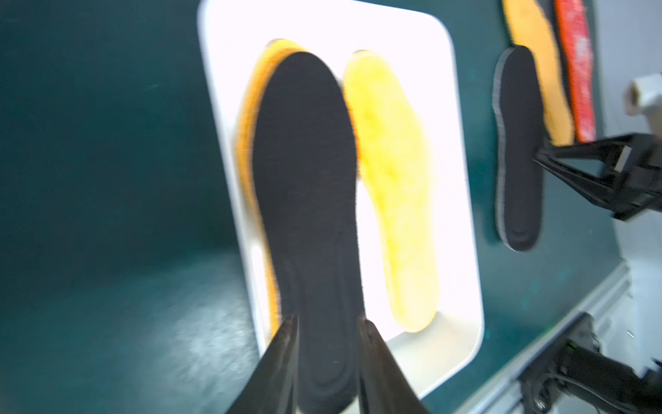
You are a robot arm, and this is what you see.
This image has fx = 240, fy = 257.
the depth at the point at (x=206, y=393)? 0.154 metres
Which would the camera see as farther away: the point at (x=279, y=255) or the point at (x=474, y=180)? The point at (x=474, y=180)
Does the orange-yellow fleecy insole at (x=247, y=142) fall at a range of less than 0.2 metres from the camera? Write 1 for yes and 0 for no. 1
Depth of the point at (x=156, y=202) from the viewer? 0.139 metres
